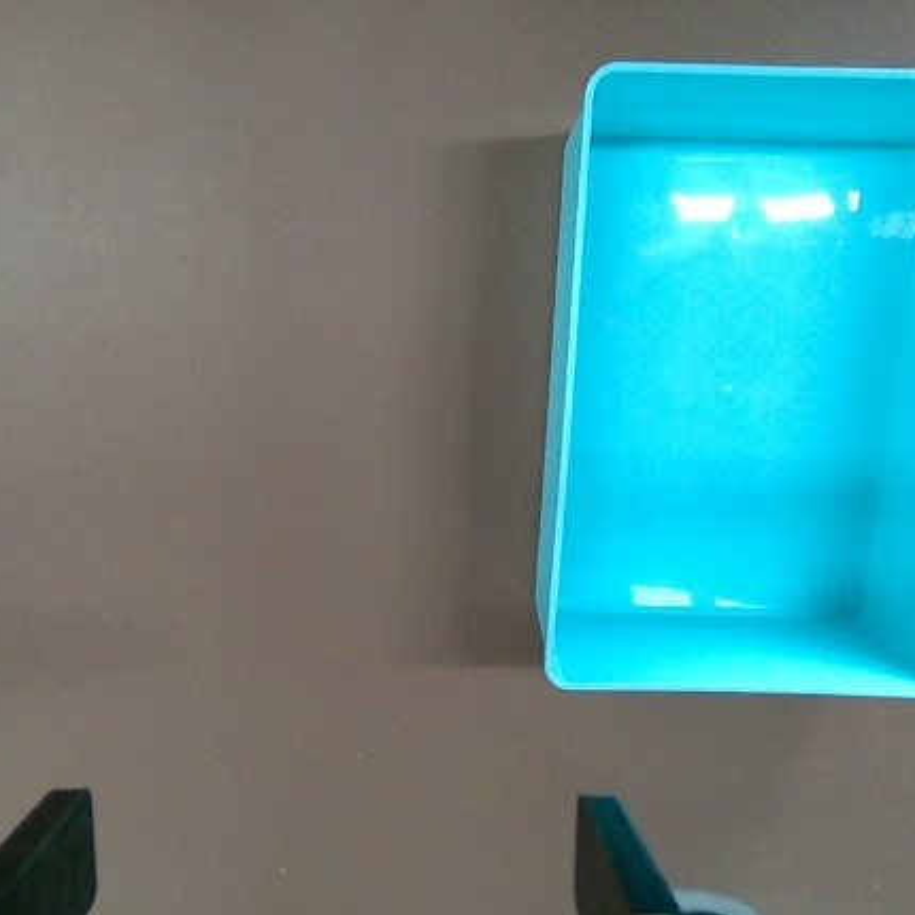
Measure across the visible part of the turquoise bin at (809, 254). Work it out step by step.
Physical size ≈ 31.8 cm
Edges: (783, 691), (824, 69)
Size in the image = √((824 − 783)² + (691 − 69)²) = 623 px
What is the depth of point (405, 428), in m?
0.528
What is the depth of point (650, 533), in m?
0.541
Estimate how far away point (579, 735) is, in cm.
57.7
